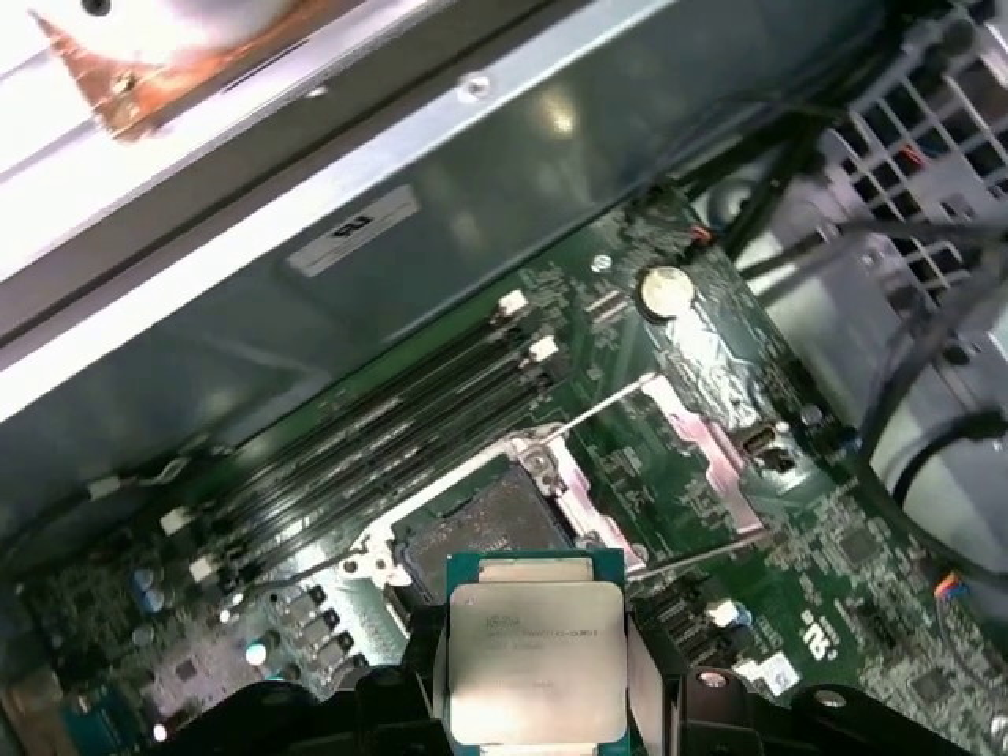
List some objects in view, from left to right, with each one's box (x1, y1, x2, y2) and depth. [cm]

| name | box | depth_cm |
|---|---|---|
| green motherboard | [22, 191, 1003, 756] | 24.6 |
| copper heatsink | [36, 0, 354, 140] | 26.7 |
| black RAM slot | [213, 324, 526, 513] | 24.4 |
| black RAM slot | [239, 375, 550, 580] | 23.9 |
| black cable | [676, 115, 806, 200] | 26.7 |
| black cable | [720, 17, 904, 260] | 25.6 |
| black cable | [739, 219, 1008, 280] | 23.2 |
| black cable | [844, 455, 1008, 591] | 23.0 |
| black cable | [858, 247, 1006, 460] | 17.6 |
| black cable | [868, 301, 932, 397] | 25.9 |
| black cable | [893, 410, 1008, 509] | 24.9 |
| black cable | [936, 595, 994, 691] | 23.7 |

